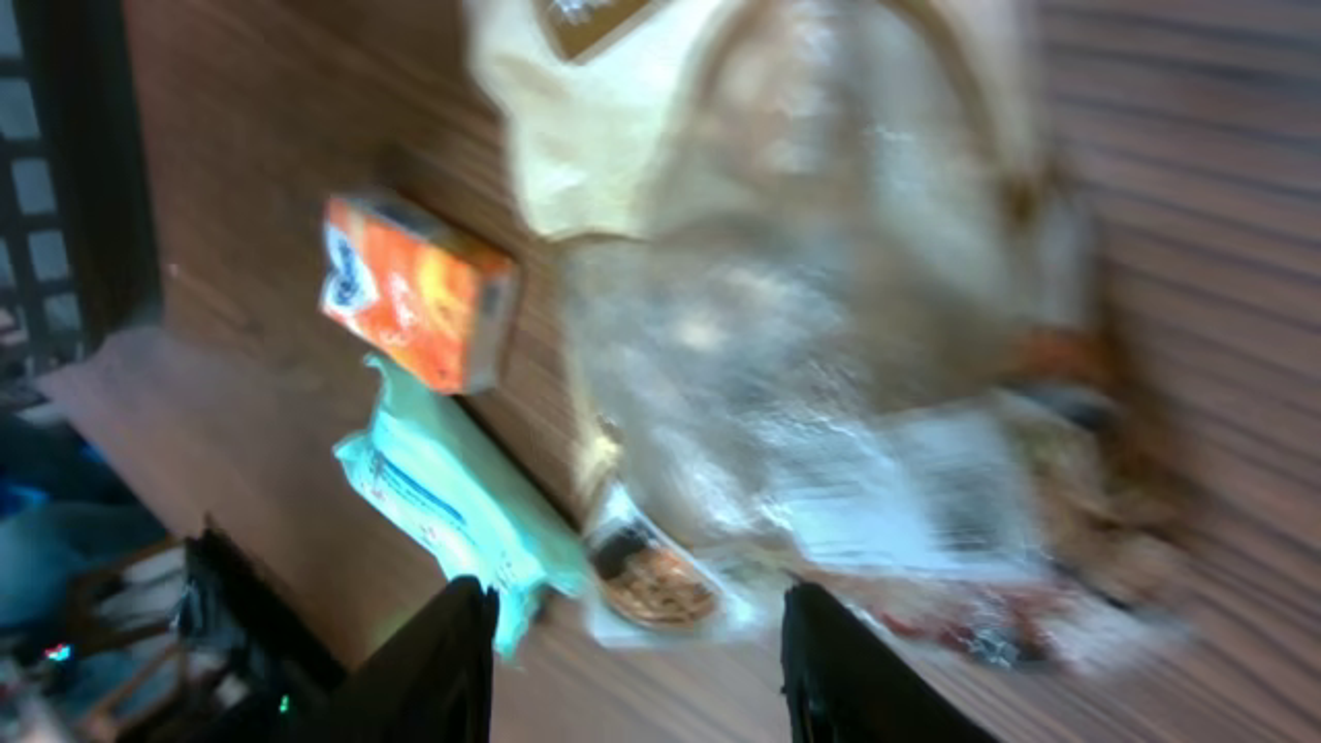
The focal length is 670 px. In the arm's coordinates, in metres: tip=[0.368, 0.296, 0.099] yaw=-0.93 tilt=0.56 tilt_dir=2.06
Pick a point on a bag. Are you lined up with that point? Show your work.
Bag: pixel (828, 310)
Where the gripper would land: (803, 449)
Error right in the picture ≈ 0.001 m
Error up in the picture ≈ 0.029 m
Picture right, in the arm's axes = (cos(yaw), sin(yaw)) = (cos(-0.93), sin(-0.93)) = (0.598, -0.802)
Picture up, in the arm's axes = (-sin(yaw), cos(yaw)) = (0.802, 0.598)
Move = error right × picture right + error up × picture up = 0.001 × (0.598, -0.802) + 0.029 × (0.802, 0.598) = (0.024, 0.017) m
New position = tip + move = (0.368, 0.296) + (0.024, 0.017) = (0.392, 0.313) m
Length of the move = √(0.024² + 0.017²) = 0.029 m
Lined up (within 0.02 m)? 0.029 ≥ 0.02, so no
